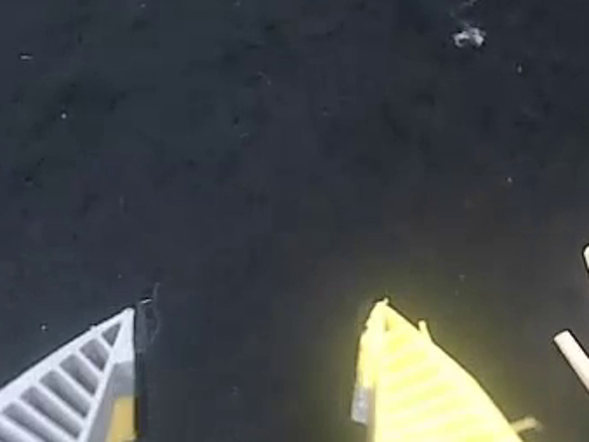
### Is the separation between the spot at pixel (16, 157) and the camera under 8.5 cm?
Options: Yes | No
No

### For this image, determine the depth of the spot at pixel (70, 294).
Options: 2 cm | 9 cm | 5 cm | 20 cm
20 cm

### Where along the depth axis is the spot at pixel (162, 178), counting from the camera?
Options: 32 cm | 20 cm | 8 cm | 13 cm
20 cm

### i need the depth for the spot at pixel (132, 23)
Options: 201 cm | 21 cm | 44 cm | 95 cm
21 cm

